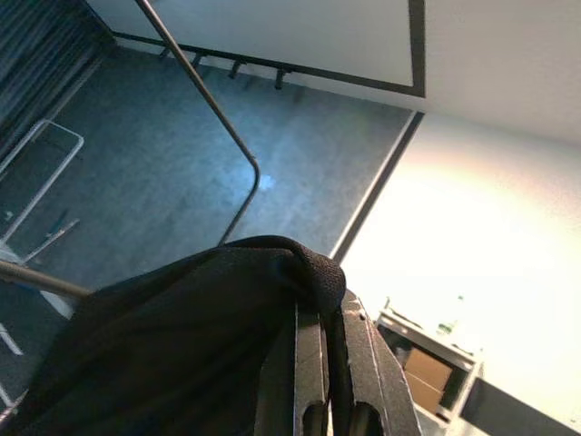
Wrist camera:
Between point x=279, y=309 and point x=89, y=421, what's the distance in cm? The distance is about 7.3 cm.
Compute the norm of the vector from point x=154, y=353 to point x=226, y=341. In cm, please. ~2.2 cm
How far does the camera sit from point x=265, y=374 in cm? It's 7.3 cm away.
Find the distance between point x=226, y=341 and the camera. In cm, please. About 10.6 cm from the camera.
